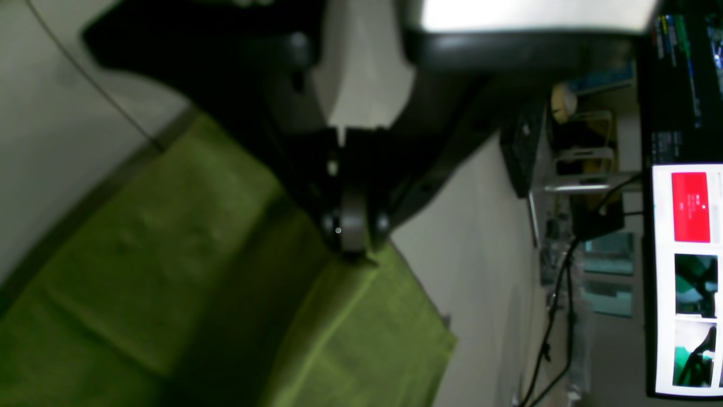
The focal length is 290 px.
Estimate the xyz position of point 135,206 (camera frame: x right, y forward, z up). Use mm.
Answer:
(-75, 102, -1)

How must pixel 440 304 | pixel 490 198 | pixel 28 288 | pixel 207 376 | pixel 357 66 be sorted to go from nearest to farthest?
pixel 28 288, pixel 207 376, pixel 357 66, pixel 440 304, pixel 490 198

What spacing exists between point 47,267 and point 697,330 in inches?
27.81

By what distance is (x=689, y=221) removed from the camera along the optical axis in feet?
1.52

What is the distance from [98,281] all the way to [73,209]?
0.02 meters

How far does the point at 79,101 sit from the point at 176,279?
6.4 cm

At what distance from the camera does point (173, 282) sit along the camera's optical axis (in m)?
0.11

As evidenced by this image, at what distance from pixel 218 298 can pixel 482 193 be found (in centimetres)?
37.6

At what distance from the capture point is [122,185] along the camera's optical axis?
0.326 feet

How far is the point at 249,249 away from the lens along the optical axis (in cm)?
13.1

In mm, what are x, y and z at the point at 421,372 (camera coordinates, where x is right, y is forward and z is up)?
(50, 245, -139)

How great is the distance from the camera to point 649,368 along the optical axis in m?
0.45

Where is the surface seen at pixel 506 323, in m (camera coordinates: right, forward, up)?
(0.221, 0.456, -0.184)

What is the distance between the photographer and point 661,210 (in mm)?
487

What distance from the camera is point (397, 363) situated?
22.3 centimetres

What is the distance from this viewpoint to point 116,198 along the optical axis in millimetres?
98

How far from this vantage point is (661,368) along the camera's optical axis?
438 mm

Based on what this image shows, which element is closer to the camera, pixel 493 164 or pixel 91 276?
pixel 91 276

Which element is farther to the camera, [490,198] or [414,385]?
[490,198]

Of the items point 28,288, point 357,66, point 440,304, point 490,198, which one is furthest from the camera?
point 490,198

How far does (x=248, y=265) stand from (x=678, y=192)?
0.66 meters

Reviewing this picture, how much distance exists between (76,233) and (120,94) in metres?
0.05

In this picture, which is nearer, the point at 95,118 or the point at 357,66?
the point at 95,118
